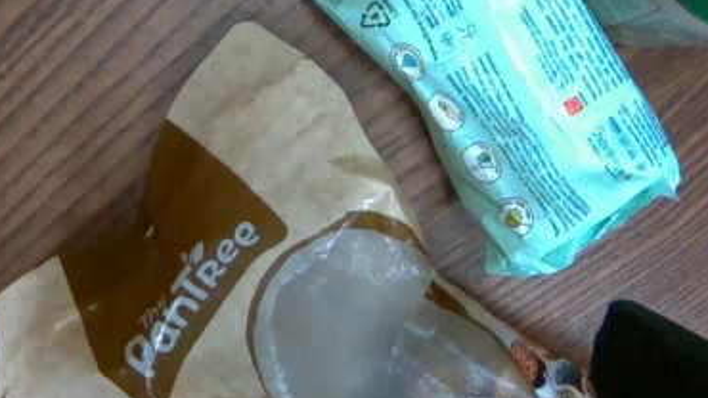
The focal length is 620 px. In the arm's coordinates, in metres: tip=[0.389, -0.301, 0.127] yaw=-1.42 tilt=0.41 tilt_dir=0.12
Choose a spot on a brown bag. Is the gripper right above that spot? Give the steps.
Brown bag: at (226, 265)
Going straight down, the gripper lands at: (275, 204)
Offset right in the image ≈ -0.015 m
Offset up in the image ≈ -0.019 m
Image right, in the arm's axes = (cos(yaw), sin(yaw)) = (cos(-1.42), sin(-1.42)) = (0.150, -0.989)
Image up, in the arm's axes = (-sin(yaw), cos(yaw)) = (0.989, 0.150)
Move = offset right × image right + offset up × image up = -0.015 × (0.150, -0.989) + (-0.019) × (0.989, 0.150) = (-0.021, 0.012) m
Goal = tip + move = (0.389, -0.301) + (-0.021, 0.012) = (0.368, -0.289) m
Distance to move = √((-0.021)² + 0.012²) = 0.024 m
Lined up (within 0.02 m)? 0.024 ≥ 0.02, so no
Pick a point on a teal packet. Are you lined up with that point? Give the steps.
Teal packet: at (492, 81)
Going straight down, the gripper lands at: (275, 204)
Offset right in the image ≈ 0.069 m
Offset up in the image ≈ 0.040 m
Image right, in the arm's axes = (cos(yaw), sin(yaw)) = (cos(-1.42), sin(-1.42)) = (0.150, -0.989)
Image up, in the arm's axes = (-sin(yaw), cos(yaw)) = (0.989, 0.150)
Move = offset right × image right + offset up × image up = 0.069 × (0.150, -0.989) + 0.040 × (0.989, 0.150) = (0.050, -0.062) m
Goal = tip + move = (0.389, -0.301) + (0.050, -0.062) = (0.439, -0.363) m
Distance to move = √(0.050² + (-0.062)²) = 0.080 m
Lined up (within 0.02 m)? 0.080 ≥ 0.02, so no
